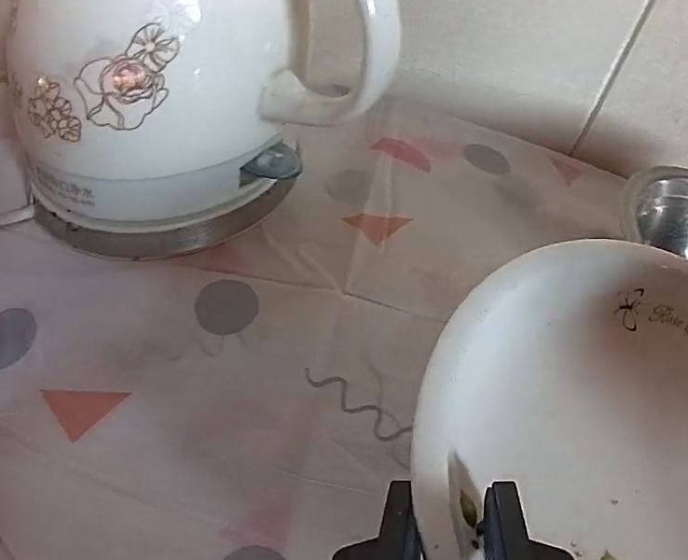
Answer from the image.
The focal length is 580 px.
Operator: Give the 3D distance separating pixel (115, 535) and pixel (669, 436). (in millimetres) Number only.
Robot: 198
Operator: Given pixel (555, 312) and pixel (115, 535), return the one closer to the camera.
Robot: pixel (555, 312)
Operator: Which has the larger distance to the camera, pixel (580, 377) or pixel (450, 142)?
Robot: pixel (450, 142)
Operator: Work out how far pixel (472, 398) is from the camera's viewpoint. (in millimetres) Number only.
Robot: 141
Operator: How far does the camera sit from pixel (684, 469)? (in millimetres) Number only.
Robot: 148
